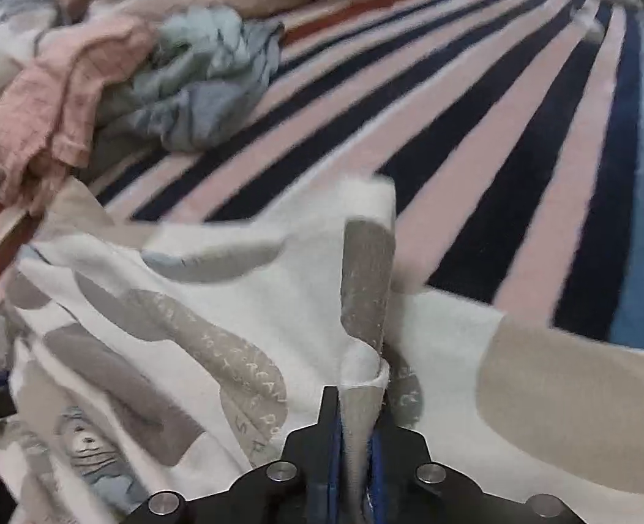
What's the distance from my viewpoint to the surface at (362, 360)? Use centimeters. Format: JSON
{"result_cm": 10.1}
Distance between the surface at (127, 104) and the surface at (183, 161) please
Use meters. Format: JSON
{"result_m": 0.096}
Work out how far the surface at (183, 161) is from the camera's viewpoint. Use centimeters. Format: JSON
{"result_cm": 28.8}
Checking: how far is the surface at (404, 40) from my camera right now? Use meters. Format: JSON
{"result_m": 0.402}
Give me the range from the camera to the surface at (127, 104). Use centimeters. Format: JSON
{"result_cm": 29.8}
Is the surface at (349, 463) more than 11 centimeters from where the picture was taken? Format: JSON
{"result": false}
